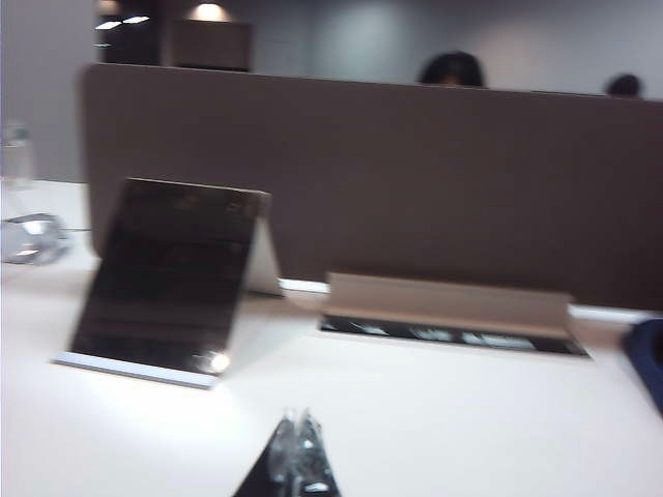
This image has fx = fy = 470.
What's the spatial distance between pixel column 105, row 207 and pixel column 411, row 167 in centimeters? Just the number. 49.7
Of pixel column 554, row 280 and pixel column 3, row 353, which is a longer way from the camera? pixel column 554, row 280
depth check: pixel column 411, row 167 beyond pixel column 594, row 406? Yes.
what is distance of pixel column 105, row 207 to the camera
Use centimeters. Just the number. 77.1
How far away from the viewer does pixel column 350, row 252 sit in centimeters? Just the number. 74.6
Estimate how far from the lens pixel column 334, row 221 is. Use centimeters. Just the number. 73.2
